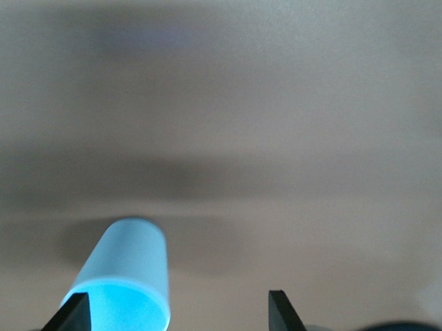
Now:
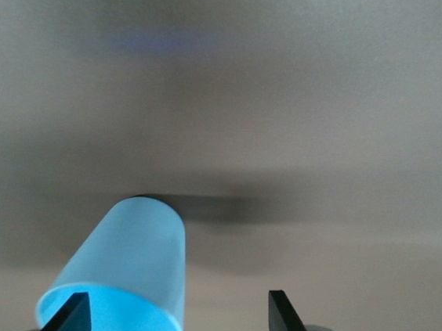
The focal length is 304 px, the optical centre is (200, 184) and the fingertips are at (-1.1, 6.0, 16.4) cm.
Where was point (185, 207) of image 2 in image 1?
[167, 224]
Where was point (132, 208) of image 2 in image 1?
[126, 225]
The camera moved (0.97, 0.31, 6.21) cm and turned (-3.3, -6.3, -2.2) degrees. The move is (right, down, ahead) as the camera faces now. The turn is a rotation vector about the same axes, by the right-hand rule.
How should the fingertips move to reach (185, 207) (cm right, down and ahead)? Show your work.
Same point in image 1: (167, 224)
Lens distortion: small
With the camera's turn undone = (167, 224) rotated by (3.3, 6.3, 2.2) degrees = (199, 205)
Disparity in x = 199 - 185 = 14 px
Pixels from centre = 199 - 200 = -1 px
Depth = (focal length × move right - pixels from centre × move ahead) / disparity = (304 × 0.97 - (-1) × 6.21) / 14 = (294.88 - (-6.21)) / 14 = 301.09 / 14 = 21.5 cm
Right of the camera = (x - centre x) × depth / focal length = (185 - 200) × 21.5 / 304 = -1.1 cm
Down from the camera = (y - centre y) × depth / focal length = (207 - 184) × 21.5 / 304 = 1.6 cm
From the fingertips = (right, down, depth) - fingertips = (-1.1, 1.6, 21.5) - (-1.1, 6.0, 16.4) = (0.0, -4.4, 5.1) cm
Would the fingertips close on that exact spot? no
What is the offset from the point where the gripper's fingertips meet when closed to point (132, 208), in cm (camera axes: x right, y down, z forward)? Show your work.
Same point in image 1: (126, 225)
Lens distortion: small
With the camera's turn undone = (126, 225) rotated by (3.3, 6.3, 2.2) degrees = (160, 204)
Disparity in x = 160 - 132 = 28 px
Pixels from centre = 160 - 200 = -40 px
Depth = (focal length × move right - pixels from centre × move ahead) / disparity = (304 × 0.97 - (-40) × 6.21) / 28 = (294.88 - (-248.4)) / 28 = 543.28 / 28 = 19.4 cm
Right of the camera = (x - centre x) × depth / focal length = (132 - 200) × 19.4 / 304 = -4.3 cm
Down from the camera = (y - centre y) × depth / focal length = (208 - 184) × 19.4 / 304 = 1.5 cm
From the fingertips = (right, down, depth) - fingertips = (-4.3, 1.5, 19.4) - (-1.1, 6.0, 16.4) = (-3.2, -4.5, 3.0) cm
Would the fingertips close on that exact spot? no
